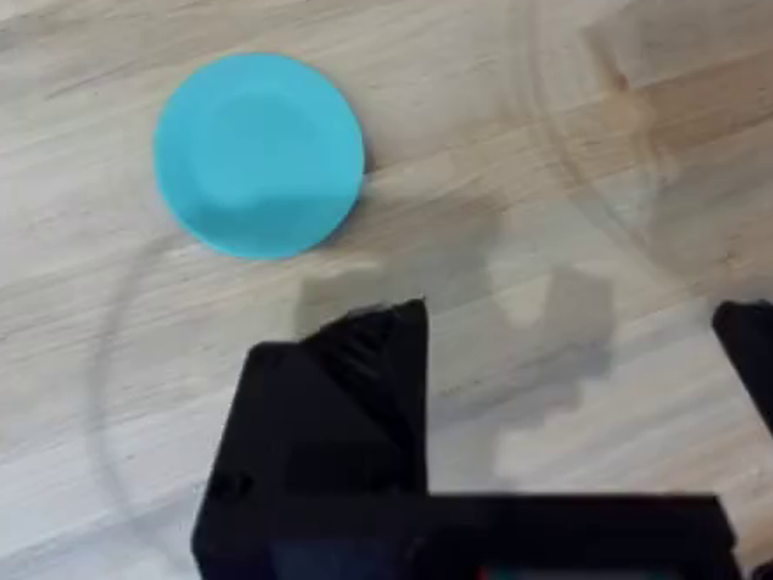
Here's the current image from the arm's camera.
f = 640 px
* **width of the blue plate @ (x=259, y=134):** 11.4 cm
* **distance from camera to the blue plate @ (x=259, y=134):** 36.2 cm
